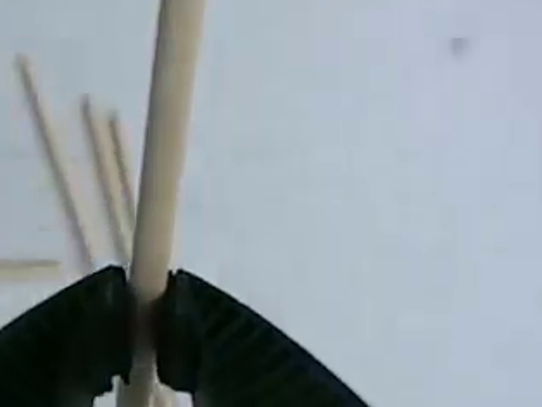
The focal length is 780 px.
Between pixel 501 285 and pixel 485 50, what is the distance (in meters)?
0.11

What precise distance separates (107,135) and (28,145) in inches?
1.30

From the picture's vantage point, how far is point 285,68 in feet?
1.14

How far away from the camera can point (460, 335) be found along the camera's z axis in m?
0.35

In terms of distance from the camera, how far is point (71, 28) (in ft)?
1.06

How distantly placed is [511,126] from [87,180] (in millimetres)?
196

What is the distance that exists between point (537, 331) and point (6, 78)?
25.5 centimetres

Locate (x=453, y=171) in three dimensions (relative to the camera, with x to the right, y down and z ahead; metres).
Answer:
(0.082, -0.015, 0.361)

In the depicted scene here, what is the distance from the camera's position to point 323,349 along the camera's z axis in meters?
0.33

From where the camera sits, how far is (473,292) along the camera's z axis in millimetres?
353

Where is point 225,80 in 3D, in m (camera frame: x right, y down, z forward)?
(-0.020, -0.054, 0.339)

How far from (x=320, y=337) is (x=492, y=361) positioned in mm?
78

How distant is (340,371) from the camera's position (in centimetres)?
33.2

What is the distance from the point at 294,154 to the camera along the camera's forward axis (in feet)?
1.12

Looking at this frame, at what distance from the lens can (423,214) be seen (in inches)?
13.92

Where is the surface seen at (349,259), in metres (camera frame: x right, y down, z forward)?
(0.034, 0.024, 0.341)

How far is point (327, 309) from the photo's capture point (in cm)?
33.5

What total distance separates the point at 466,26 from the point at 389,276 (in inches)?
4.93
